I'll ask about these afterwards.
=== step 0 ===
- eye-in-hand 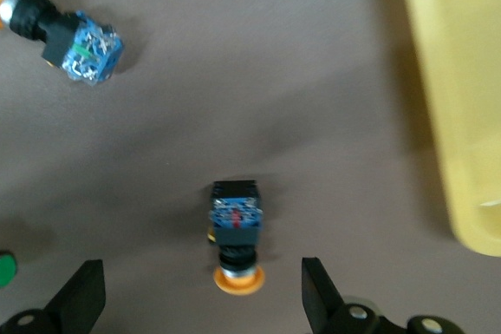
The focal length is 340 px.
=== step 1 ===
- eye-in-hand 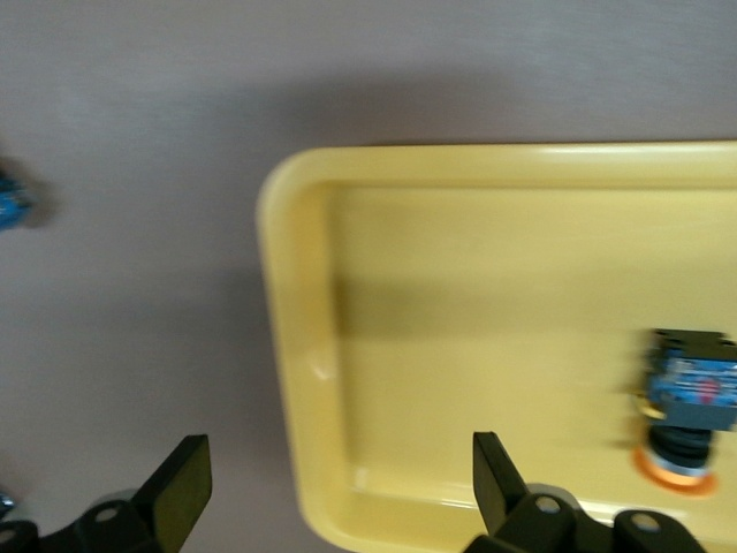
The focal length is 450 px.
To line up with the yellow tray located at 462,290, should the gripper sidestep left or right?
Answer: right
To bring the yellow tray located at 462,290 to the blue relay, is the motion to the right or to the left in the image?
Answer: right
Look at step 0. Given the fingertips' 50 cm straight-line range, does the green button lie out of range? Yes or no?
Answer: No
